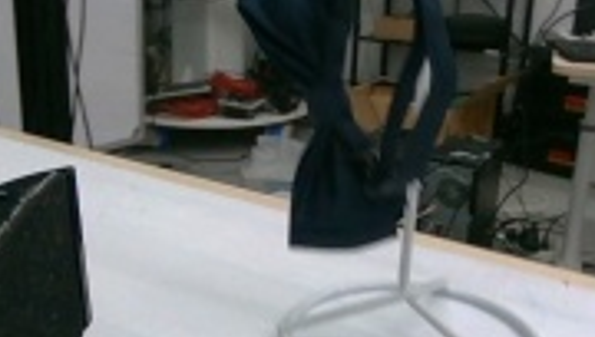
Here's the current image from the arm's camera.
<question>For the log: distance between the spot at pixel [510, 41] and the spot at pixel [216, 328], in feet? Number only.</question>
<answer>9.0</answer>
<question>For the log: distance between the spot at pixel [570, 335] and the spot at pixel [71, 113], in feet? Number only.</question>
<answer>4.6</answer>
<question>For the log: distance between the spot at pixel [173, 37] and the spot at pixel [563, 8], in feet? Number only.</question>
<answer>5.7</answer>
<question>Please tell me the depth of the spot at pixel [563, 8] as seen from the camera. I need it in feet. Number only.</question>
<answer>9.8</answer>
<question>the spot at pixel [510, 41] or the spot at pixel [570, 335] nearer to camera</question>
<answer>spot at pixel [570, 335]</answer>
<question>camera to the spot at pixel [94, 1] distance pls
I need it in feet. Number only.</question>
<answer>8.5</answer>
<question>Farther one, the spot at pixel [173, 37] or the spot at pixel [71, 113]?</question>
<answer>spot at pixel [173, 37]</answer>
<question>How far off is the spot at pixel [216, 328] from whoever took this picture, in feet? Number only.</question>
<answer>1.3</answer>
